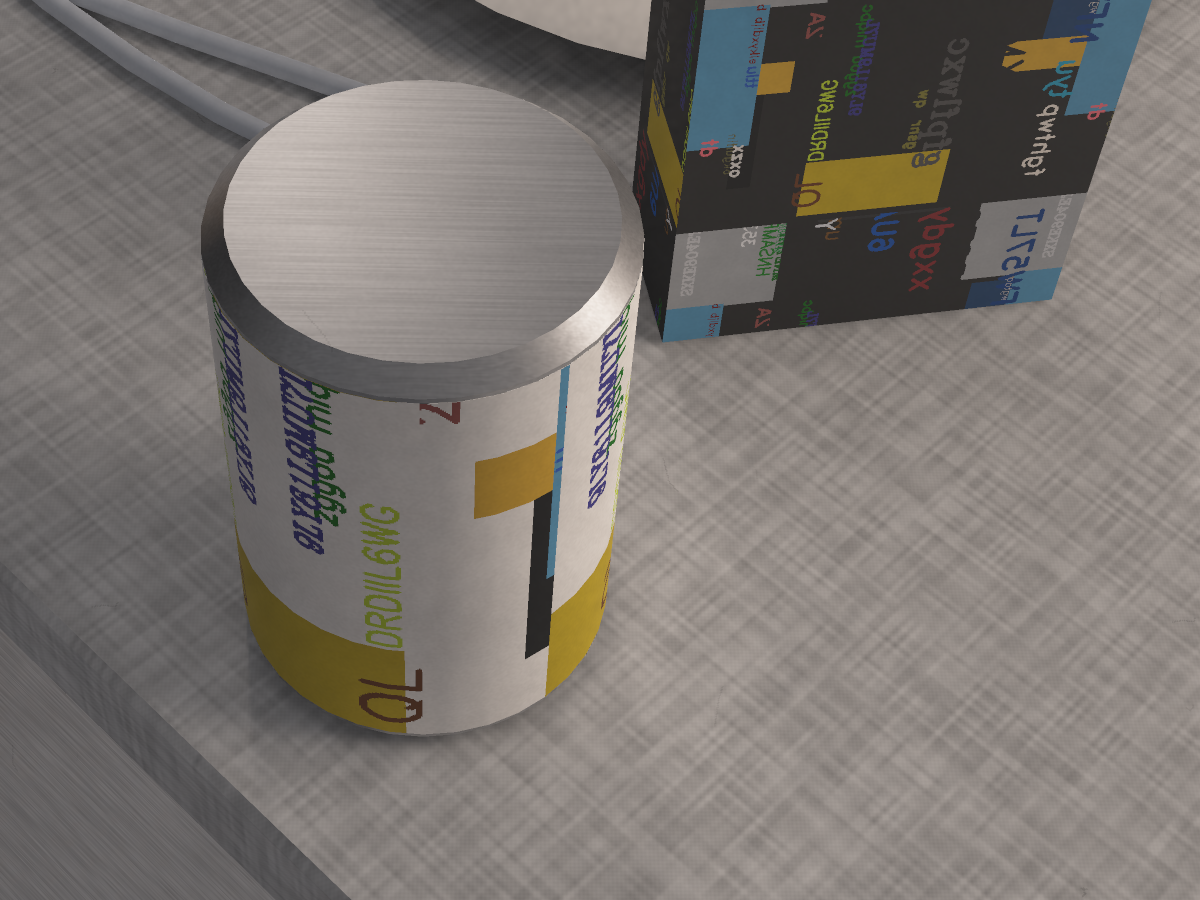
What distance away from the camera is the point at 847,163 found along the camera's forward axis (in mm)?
446

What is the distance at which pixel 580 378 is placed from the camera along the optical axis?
34.2cm

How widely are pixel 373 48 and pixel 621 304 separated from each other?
0.721ft

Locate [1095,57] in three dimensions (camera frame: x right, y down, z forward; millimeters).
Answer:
(103, -82, 436)

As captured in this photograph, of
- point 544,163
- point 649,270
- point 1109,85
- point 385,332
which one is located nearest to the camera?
point 385,332

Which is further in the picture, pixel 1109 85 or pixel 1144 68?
pixel 1144 68

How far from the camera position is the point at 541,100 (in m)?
0.530

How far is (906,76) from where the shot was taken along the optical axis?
1.408 ft

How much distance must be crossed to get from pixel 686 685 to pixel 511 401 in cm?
11.0

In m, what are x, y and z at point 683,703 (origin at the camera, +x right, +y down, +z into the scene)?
(0.017, 0.051, 0.421)

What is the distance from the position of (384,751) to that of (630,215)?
0.123 metres

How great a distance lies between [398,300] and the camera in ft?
1.101

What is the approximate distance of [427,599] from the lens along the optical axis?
371mm

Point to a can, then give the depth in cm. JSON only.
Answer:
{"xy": [423, 396], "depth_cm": 32.8}

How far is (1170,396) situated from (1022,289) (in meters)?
0.042

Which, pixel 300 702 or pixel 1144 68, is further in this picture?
pixel 1144 68

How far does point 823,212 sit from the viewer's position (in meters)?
0.456

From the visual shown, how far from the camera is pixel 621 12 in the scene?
534 mm
